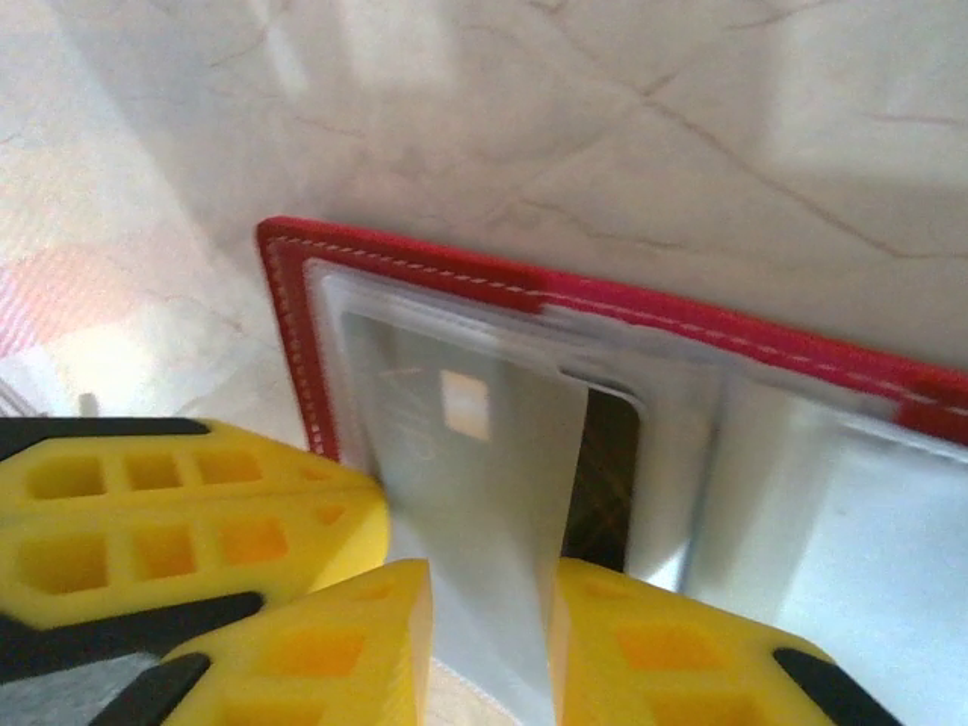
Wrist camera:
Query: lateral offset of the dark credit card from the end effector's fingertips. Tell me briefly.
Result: Approximately 1.6 centimeters right.
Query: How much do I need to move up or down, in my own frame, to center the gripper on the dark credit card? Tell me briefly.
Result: Should be 2.4 centimeters up.
